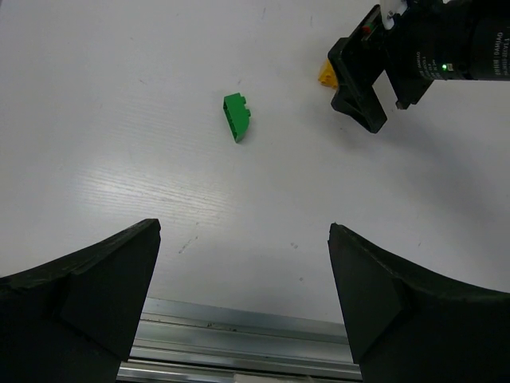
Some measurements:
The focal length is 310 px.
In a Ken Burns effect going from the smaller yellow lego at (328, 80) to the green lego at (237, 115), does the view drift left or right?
left

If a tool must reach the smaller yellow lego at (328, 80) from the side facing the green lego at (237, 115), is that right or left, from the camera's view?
left

